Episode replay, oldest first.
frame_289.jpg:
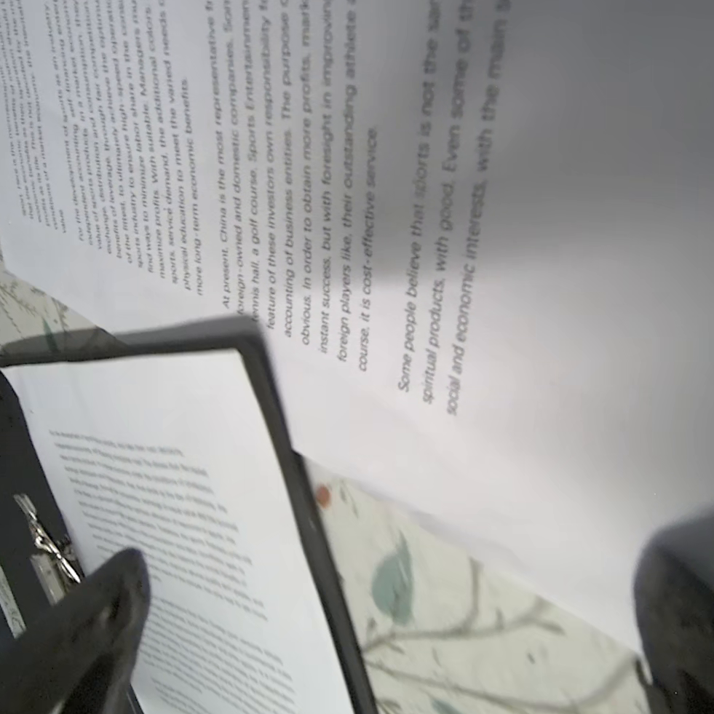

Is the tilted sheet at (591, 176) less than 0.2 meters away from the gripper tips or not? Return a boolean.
True
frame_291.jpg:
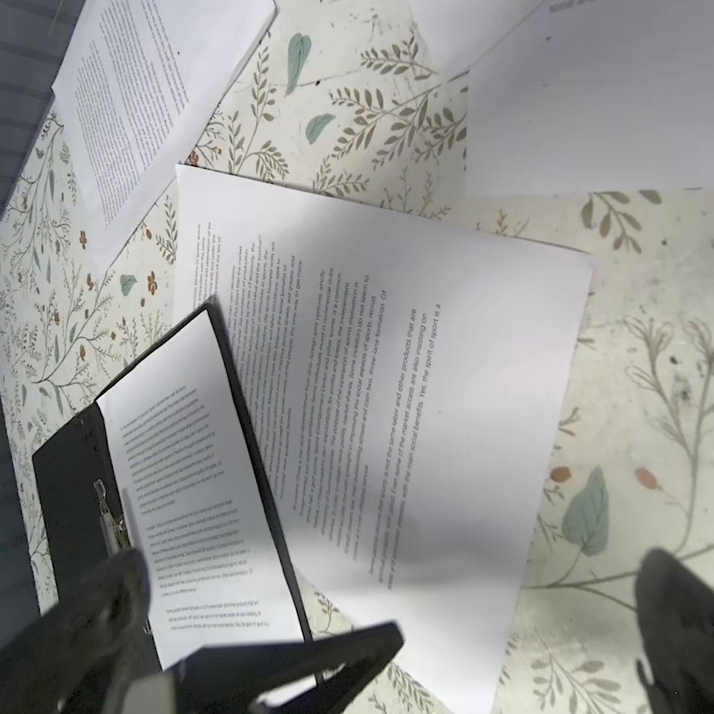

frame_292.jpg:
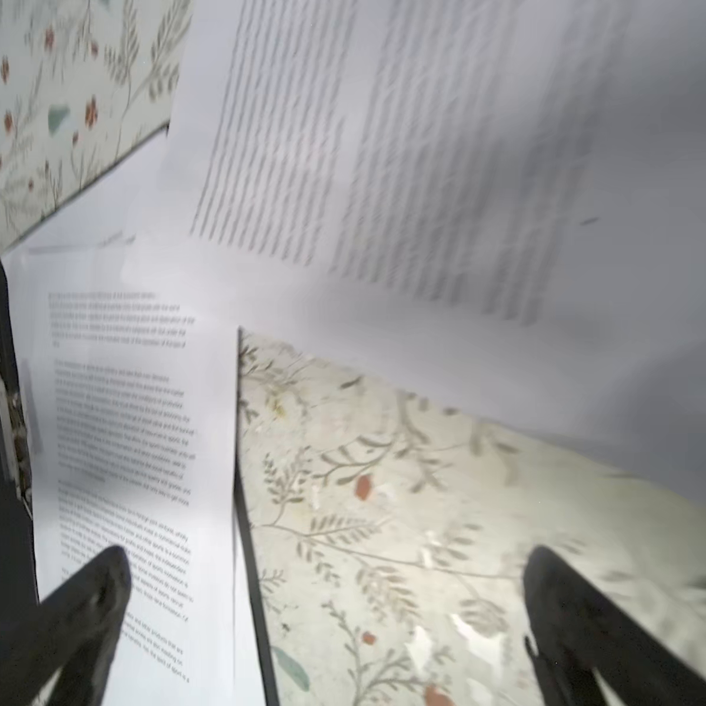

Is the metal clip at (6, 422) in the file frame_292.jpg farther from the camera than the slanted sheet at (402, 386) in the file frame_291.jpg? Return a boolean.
True
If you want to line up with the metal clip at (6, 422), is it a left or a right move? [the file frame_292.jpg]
Left
